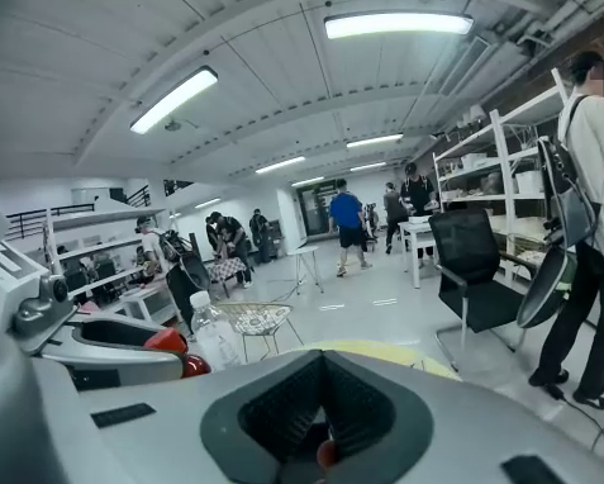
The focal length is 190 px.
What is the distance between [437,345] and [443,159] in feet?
11.513

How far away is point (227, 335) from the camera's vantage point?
0.285 m

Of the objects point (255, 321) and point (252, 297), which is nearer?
point (255, 321)

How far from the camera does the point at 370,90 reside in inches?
94.92

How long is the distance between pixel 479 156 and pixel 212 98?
3.628 m

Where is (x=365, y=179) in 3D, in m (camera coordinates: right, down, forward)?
(1.687, -1.720, 4.906)

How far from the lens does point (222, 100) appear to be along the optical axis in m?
2.211

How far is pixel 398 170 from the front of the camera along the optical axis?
4.680 meters

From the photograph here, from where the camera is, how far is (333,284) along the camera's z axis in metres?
2.972

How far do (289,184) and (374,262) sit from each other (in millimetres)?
3090

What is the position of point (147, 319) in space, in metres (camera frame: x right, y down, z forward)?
(-1.787, 0.849, 1.792)

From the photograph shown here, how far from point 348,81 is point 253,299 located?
361.9 centimetres

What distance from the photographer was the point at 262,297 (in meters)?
3.106

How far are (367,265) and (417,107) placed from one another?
10.569ft

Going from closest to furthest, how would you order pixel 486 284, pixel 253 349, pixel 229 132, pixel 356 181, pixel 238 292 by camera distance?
pixel 486 284
pixel 253 349
pixel 229 132
pixel 238 292
pixel 356 181

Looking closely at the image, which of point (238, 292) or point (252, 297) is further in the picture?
point (238, 292)

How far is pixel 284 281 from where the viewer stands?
3.625m

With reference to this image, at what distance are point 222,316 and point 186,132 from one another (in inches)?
139.26

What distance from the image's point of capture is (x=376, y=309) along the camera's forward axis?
1.919 metres

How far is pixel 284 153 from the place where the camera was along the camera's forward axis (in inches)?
187.22

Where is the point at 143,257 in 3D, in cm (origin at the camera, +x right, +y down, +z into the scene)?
(-245.4, 20.5, 254.3)

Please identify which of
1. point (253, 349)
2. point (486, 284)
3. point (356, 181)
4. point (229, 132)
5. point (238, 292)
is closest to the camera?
point (486, 284)

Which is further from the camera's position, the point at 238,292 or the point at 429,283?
the point at 238,292
